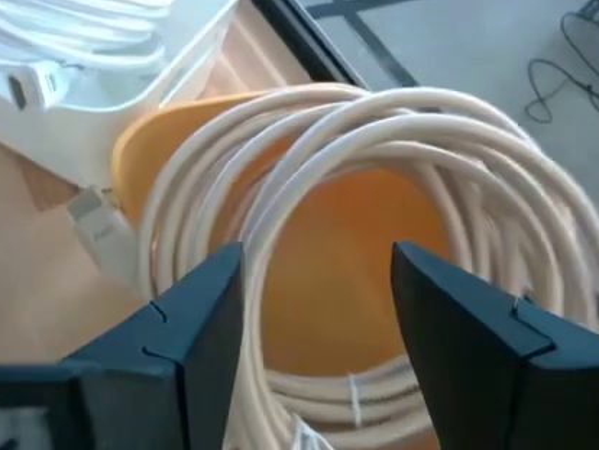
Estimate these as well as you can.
Relative to the end effector, the yellow bin at x=330, y=327 falls on the right.
Relative to where the jaws point in the wrist view, the yellow bin at x=330, y=327 is 10.3 cm down.
In the gripper's forward direction, the gap from the tips to the yellow bin at x=330, y=327 measures 11.5 cm.
